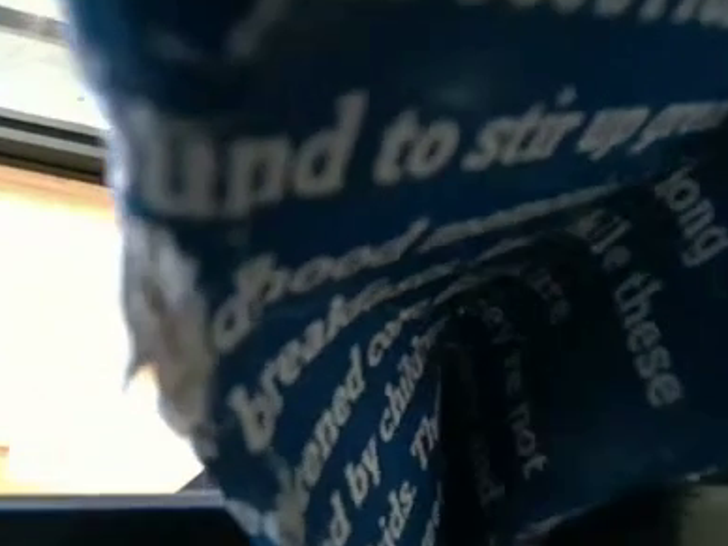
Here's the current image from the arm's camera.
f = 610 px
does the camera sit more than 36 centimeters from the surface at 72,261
no
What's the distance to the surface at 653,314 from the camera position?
6.3 centimeters
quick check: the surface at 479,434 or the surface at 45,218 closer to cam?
the surface at 479,434
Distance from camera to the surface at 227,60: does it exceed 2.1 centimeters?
yes
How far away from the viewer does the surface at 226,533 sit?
3.6 centimeters
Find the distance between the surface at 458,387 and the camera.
7.8 centimeters
